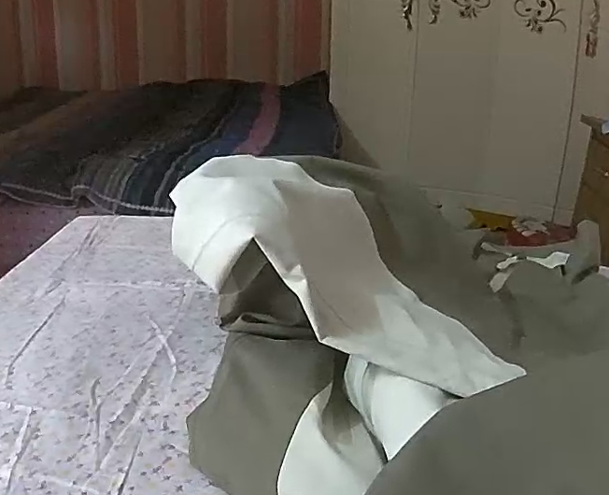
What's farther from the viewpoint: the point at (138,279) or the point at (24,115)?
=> point at (24,115)
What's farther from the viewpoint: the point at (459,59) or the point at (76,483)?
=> point at (459,59)
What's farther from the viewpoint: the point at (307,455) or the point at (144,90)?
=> point at (144,90)
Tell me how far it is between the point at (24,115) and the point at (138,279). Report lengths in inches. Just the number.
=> 88.8
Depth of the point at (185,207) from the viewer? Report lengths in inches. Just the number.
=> 12.7
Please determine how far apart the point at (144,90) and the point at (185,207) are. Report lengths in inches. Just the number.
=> 110.8
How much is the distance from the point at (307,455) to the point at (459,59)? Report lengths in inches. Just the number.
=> 103.1
